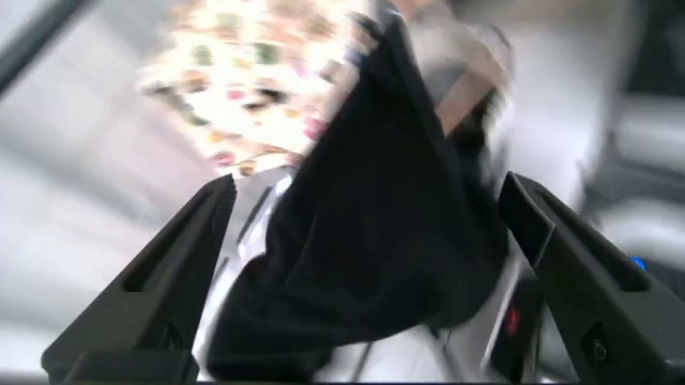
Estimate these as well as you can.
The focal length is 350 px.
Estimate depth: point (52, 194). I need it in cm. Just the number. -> 100.8
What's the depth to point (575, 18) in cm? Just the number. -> 141.2
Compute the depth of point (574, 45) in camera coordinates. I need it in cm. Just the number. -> 136.4
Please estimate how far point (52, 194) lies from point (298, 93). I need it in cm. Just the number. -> 86.1
